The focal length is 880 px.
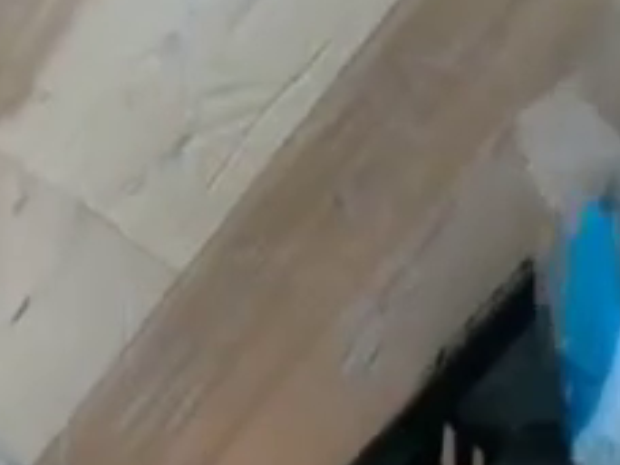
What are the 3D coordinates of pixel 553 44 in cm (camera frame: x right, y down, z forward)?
(4.1, -3.2, 14.8)

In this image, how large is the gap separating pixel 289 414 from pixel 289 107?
57mm

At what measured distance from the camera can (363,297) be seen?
0.162m

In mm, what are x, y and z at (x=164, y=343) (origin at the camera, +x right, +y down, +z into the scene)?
(-25, 20, 167)

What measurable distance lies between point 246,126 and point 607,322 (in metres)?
0.086

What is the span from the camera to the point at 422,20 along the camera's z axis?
14.9 centimetres

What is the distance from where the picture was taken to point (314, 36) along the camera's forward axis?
0.152m

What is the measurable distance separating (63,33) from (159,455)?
0.076 metres

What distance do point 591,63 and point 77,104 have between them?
86 millimetres

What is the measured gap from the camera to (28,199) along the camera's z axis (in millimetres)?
163

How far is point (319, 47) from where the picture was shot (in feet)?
0.499

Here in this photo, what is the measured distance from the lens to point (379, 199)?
157mm

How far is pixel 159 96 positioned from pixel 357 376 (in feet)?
0.195

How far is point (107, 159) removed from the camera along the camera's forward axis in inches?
6.30

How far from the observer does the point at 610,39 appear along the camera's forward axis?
147 millimetres

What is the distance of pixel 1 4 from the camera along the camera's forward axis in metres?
0.156

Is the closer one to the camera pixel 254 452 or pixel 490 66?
pixel 490 66

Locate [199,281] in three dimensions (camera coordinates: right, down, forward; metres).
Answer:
(-0.018, 0.009, 0.164)

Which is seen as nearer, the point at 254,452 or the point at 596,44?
the point at 596,44

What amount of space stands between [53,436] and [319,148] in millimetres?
73
